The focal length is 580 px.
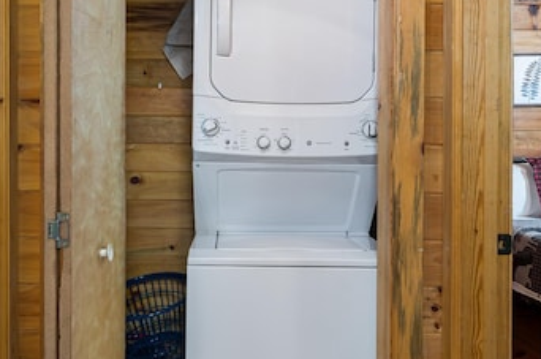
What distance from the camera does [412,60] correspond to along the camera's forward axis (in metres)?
1.52

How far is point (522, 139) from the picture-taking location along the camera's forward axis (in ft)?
13.0

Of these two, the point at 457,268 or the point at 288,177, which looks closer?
the point at 457,268

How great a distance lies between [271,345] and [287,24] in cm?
106

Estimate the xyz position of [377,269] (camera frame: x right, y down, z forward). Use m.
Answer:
(0.32, 0.27, 1.82)

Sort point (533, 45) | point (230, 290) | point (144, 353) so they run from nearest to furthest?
point (230, 290), point (144, 353), point (533, 45)

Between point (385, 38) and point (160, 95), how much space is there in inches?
40.4

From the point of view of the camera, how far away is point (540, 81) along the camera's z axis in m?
3.89

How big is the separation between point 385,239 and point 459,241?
0.78ft

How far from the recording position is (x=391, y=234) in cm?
161

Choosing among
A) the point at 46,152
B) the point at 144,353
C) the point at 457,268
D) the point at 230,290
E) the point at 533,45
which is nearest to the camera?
the point at 46,152

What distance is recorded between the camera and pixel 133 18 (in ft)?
7.54

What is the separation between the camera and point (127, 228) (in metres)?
2.37

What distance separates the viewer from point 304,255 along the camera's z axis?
187 cm

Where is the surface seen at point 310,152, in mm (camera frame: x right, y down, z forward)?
(138, -95, 2026)

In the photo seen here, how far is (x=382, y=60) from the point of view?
1.72 meters

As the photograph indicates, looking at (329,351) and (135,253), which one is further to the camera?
(135,253)

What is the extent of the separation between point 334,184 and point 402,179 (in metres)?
0.56

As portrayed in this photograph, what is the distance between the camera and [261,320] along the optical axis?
72.4 inches

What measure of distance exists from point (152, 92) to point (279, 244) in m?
0.83

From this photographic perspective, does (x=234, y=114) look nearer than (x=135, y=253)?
Yes

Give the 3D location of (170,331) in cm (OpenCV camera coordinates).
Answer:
(-38, 57, 220)

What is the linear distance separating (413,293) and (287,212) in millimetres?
704
